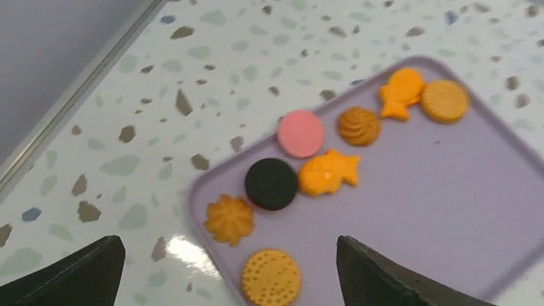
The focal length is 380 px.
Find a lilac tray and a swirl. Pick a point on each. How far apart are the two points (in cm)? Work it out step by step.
Lilac tray: pixel (450, 200), depth ≈ 33.6 cm
Swirl: pixel (359, 125), depth ≈ 34.7 cm
Difference in the image plane ≈ 10.6 cm
Depth difference = 34.7 − 33.6 = 1.1 cm
Straight-line distance = √(difference in the image plane² + depth difference²) = √(10.6² + 1.1²) = 10.7 cm
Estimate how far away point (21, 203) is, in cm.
32.1
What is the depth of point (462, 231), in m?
0.326
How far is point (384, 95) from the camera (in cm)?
36.3
